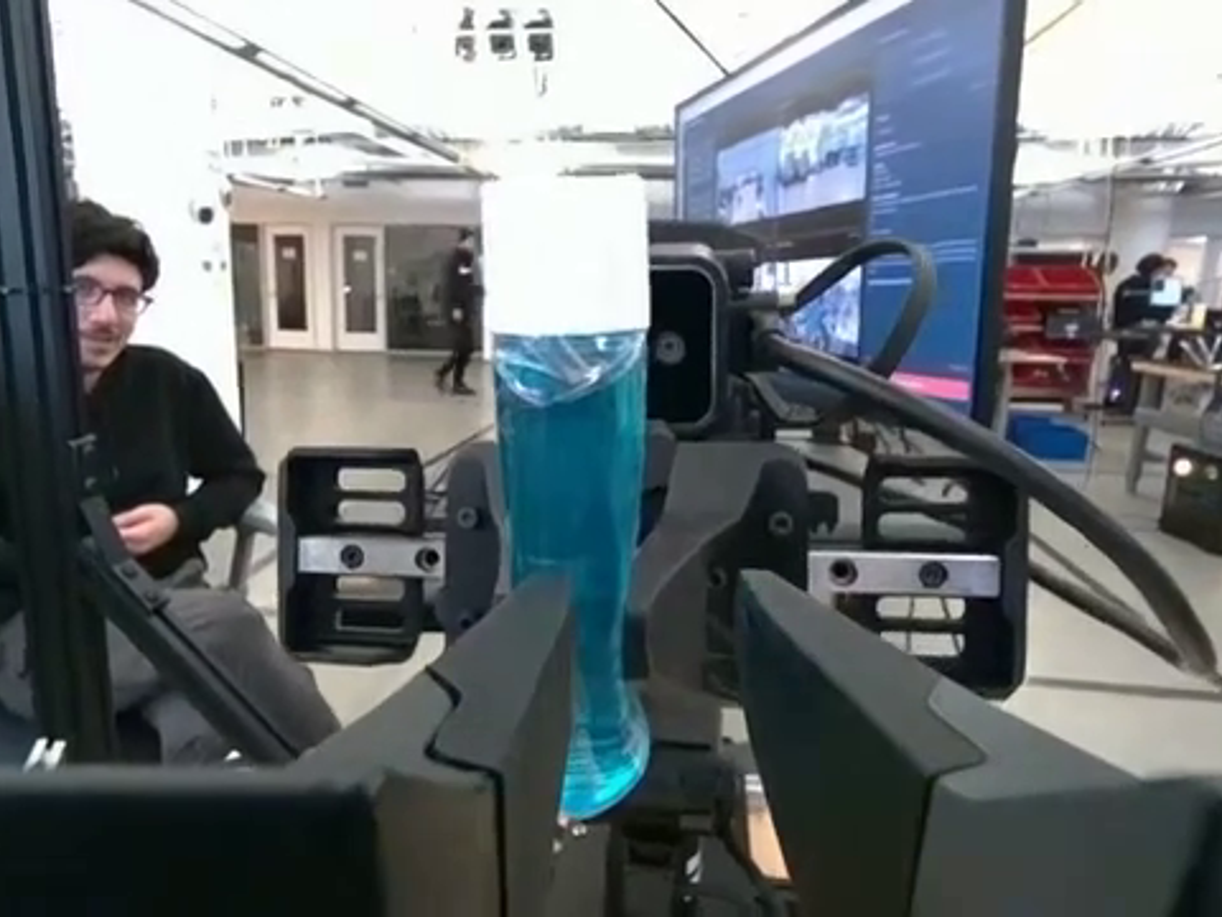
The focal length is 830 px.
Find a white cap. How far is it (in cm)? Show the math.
Location: (566, 225)
Edge pixels: (482, 255), (647, 255)
Apparent span = 647 - 482 = 165 px
Actual span ≈ 2.1 cm
Distance = focal length · actual span / apparent span = 830 · 2.1 / 165 = 10.6 cm
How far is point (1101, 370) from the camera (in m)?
5.44
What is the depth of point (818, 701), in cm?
7.7
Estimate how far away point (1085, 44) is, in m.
4.60
